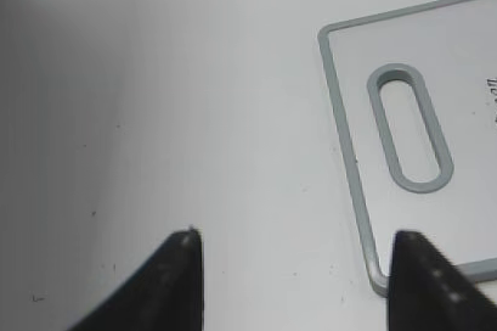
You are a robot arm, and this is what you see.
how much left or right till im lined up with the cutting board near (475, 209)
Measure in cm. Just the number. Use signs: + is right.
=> 11.0
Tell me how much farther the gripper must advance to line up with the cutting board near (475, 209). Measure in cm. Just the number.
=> 21.4
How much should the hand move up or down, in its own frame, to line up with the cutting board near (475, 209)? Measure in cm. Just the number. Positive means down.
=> 10.4
